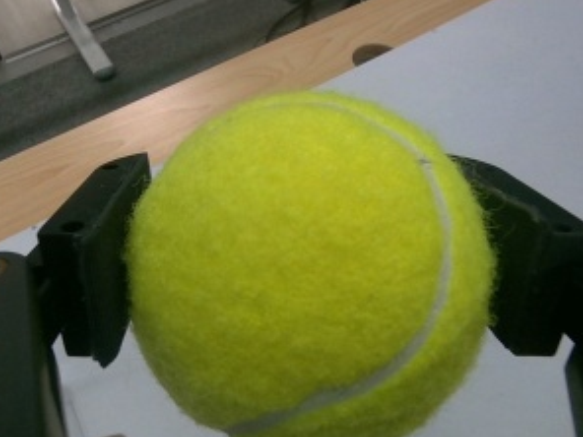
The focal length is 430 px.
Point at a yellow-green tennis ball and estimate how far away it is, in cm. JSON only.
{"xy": [310, 260], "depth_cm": 7.0}
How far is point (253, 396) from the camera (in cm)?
7.2
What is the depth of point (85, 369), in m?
0.247
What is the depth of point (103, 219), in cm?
8.2
